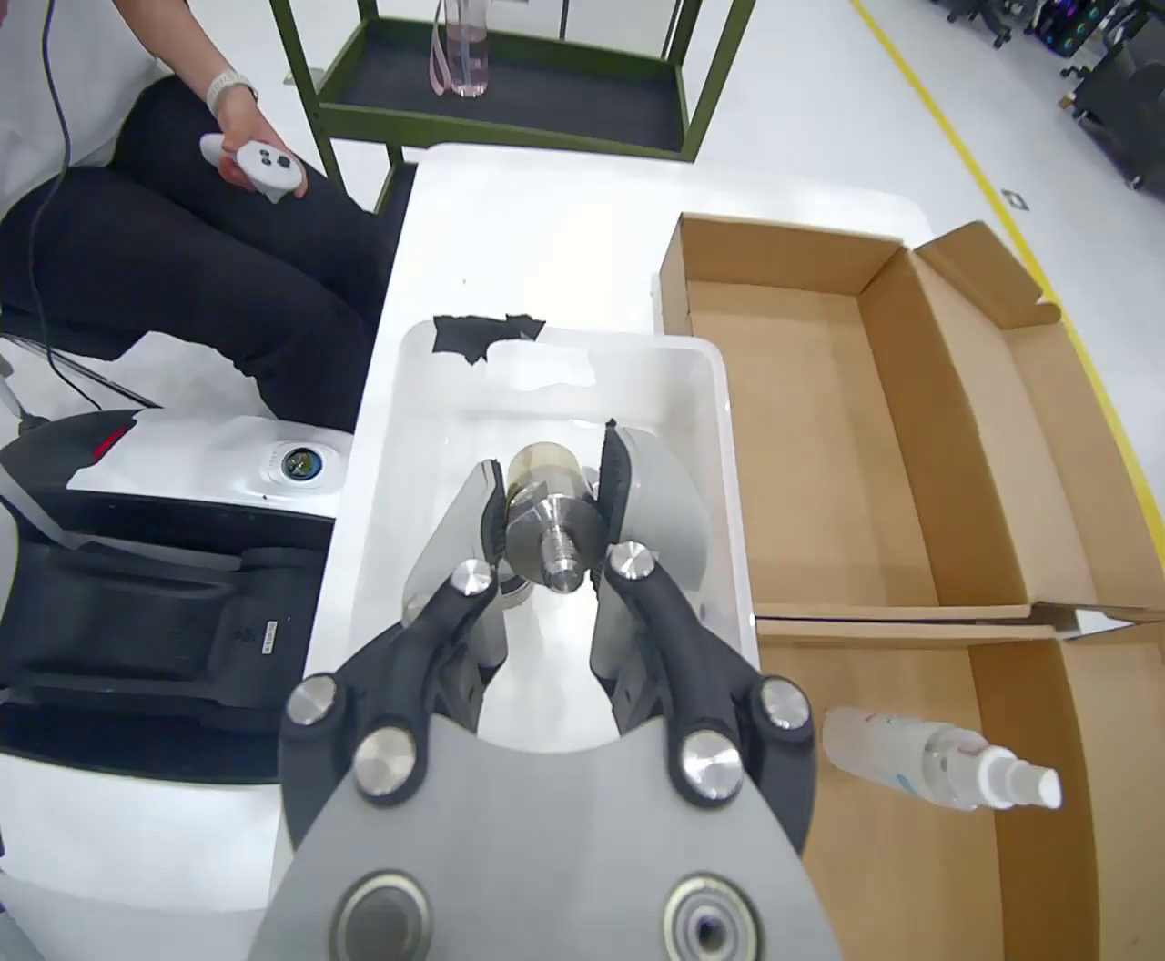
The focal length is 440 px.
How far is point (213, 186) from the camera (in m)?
0.487
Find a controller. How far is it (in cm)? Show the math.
Pixel: (273, 171)
Opposite edges: (207, 133), (296, 188)
Size in the image = √((296 - 207)² + (188 - 133)²) = 105 px
Actual size ≈ 11.9 cm
Depth = focal length × actual size / size in the image = 440 × 11.9 / 105 = 49.9 cm
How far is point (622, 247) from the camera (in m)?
0.430
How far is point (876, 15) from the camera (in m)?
2.180
